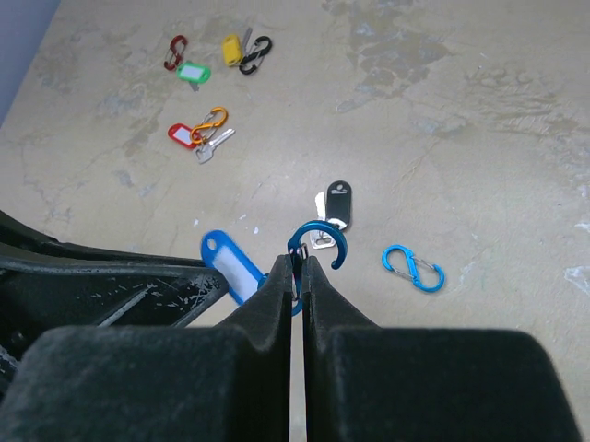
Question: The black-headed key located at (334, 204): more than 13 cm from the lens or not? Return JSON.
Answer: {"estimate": true}

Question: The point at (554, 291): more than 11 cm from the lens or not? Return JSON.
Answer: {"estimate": true}

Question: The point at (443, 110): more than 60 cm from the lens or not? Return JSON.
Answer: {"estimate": false}

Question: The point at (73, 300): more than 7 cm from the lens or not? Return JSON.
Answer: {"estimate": true}

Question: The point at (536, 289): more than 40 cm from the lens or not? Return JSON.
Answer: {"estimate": false}

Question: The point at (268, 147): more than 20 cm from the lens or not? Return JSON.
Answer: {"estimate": true}

